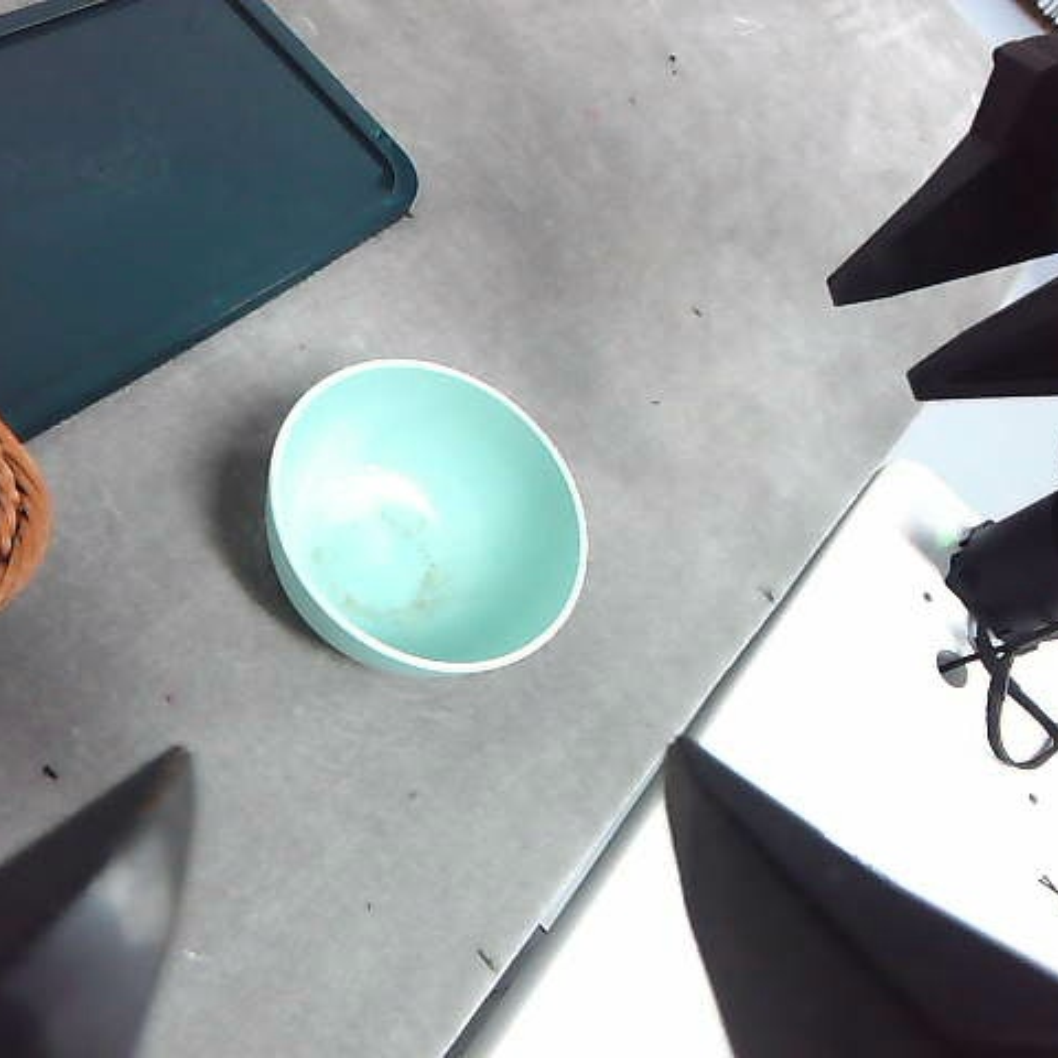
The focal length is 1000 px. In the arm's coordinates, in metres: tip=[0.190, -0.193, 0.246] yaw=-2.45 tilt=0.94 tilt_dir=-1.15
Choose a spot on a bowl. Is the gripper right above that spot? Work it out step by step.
Bowl: at (424, 512)
Spot straight below the gripper: (187, 985)
Gap right in the picture ≈ 0.075 m
Gap up in the picture ≈ 0.180 m
Picture right, in the arm's axes = (cos(yaw), sin(yaw)) = (cos(-2.45), sin(-2.45)) = (-0.770, -0.638)
Picture up, in the arm's axes = (-sin(yaw), cos(yaw)) = (0.638, -0.770)
Move = gap right · picture right + gap up · picture up = 0.075 · (-0.770, -0.638) + 0.180 · (0.638, -0.770) = (0.057, -0.186) m
New position = tip + move = (0.190, -0.193) + (0.057, -0.186) = (0.247, -0.379) m
Distance to move = √(0.057² + (-0.186)²) = 0.195 m
Lined up (within 0.02 m)? 0.195 ≥ 0.02, so no
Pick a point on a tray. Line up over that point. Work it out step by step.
Tray: at (80, 181)
Spot straight below the gripper: (187, 985)
Gap right in the picture ≈ -0.080 m
Gap up in the picture ≈ 0.295 m
Picture right, in the arm's axes = (cos(yaw), sin(yaw)) = (cos(-2.45), sin(-2.45)) = (-0.770, -0.638)
Picture up, in the arm's axes = (-sin(yaw), cos(yaw)) = (0.638, -0.770)
Move = gap right · picture right + gap up · picture up = -0.080 · (-0.770, -0.638) + 0.295 · (0.638, -0.770) = (0.250, -0.176) m
New position = tip + move = (0.190, -0.193) + (0.250, -0.176) = (0.440, -0.369) m
Distance to move = √(0.250² + (-0.176)²) = 0.306 m
Already lined up (within 0.02 m)? 0.306 ≥ 0.02, so no
